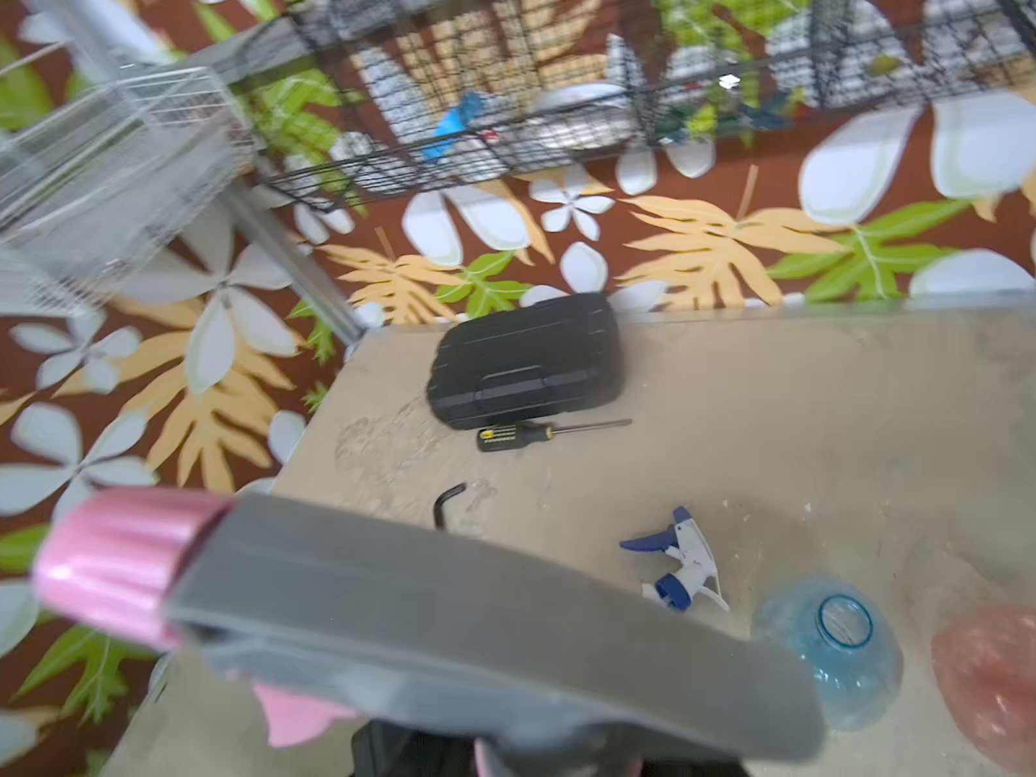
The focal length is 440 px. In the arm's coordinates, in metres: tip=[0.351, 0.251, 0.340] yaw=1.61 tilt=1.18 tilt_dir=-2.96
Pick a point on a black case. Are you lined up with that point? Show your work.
Black case: pixel (529, 362)
Where the gripper would land, going straight down: (699, 738)
Offset right in the image ≈ -0.126 m
Offset up in the image ≈ 0.333 m
Image right, in the arm's axes = (cos(yaw), sin(yaw)) = (cos(1.61), sin(1.61)) = (-0.039, 0.999)
Image up, in the arm's axes = (-sin(yaw), cos(yaw)) = (-0.999, -0.039)
Move = offset right · image right + offset up · image up = -0.126 · (-0.039, 0.999) + 0.333 · (-0.999, -0.039) = (-0.328, -0.139) m
New position = tip + move = (0.351, 0.251) + (-0.328, -0.139) = (0.023, 0.112) m
Length of the move = √((-0.328)² + (-0.139)²) = 0.356 m
Lined up (within 0.02 m)? 0.356 ≥ 0.02, so no
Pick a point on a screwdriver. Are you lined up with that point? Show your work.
Screwdriver: pixel (507, 435)
Where the gripper would land, going straight down: (699, 738)
Offset right in the image ≈ -0.170 m
Offset up in the image ≈ 0.276 m
Image right, in the arm's axes = (cos(yaw), sin(yaw)) = (cos(1.61), sin(1.61)) = (-0.039, 0.999)
Image up, in the arm's axes = (-sin(yaw), cos(yaw)) = (-0.999, -0.039)
Move = offset right · image right + offset up · image up = -0.170 · (-0.039, 0.999) + 0.276 · (-0.999, -0.039) = (-0.269, -0.181) m
New position = tip + move = (0.351, 0.251) + (-0.269, -0.181) = (0.082, 0.070) m
Length of the move = √((-0.269)² + (-0.181)²) = 0.324 m
Lined up (within 0.02 m)? 0.324 ≥ 0.02, so no
